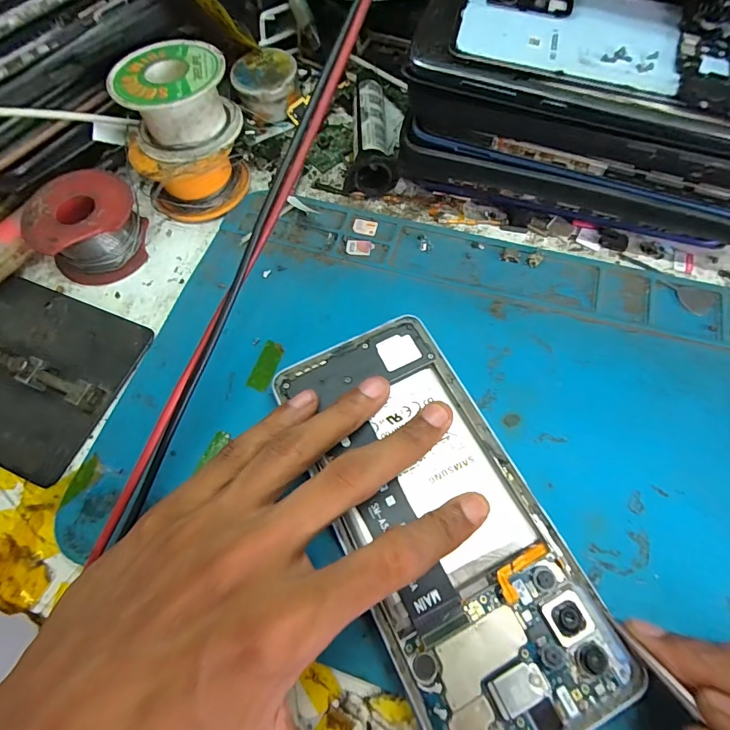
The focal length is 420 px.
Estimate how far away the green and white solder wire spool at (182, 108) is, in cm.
20.6
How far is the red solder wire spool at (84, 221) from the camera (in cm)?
21.2
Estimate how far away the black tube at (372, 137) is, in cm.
23.6
